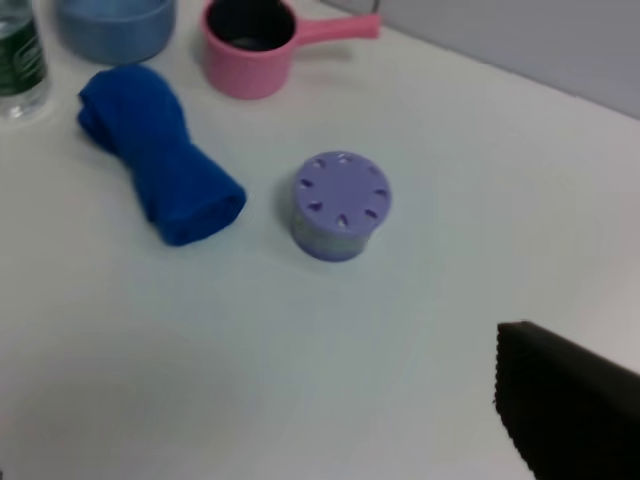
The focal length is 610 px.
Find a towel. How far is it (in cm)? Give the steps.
Pixel: (155, 170)
Opposite edges: (100, 72), (216, 232)
Size in the image = √((216 − 100)² + (232 − 72)²) = 198 px
Physical size ≈ 14.8 cm
Distance = focal length × physical size / size in the image = 610 × 14.8 / 198 = 45.6 cm
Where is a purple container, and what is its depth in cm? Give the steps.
Pixel: (340, 205)
Opposite edges: (336, 261), (344, 152)
Size in the image = √((344 − 336)² + (261 − 152)²) = 109 px
Physical size ≈ 8.0 cm
Distance = focal length × physical size / size in the image = 610 × 8.0 / 109 = 44.8 cm
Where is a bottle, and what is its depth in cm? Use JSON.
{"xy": [18, 60], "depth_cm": 44.6}
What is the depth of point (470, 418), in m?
0.400
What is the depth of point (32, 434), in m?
0.358
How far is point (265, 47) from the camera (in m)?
0.565
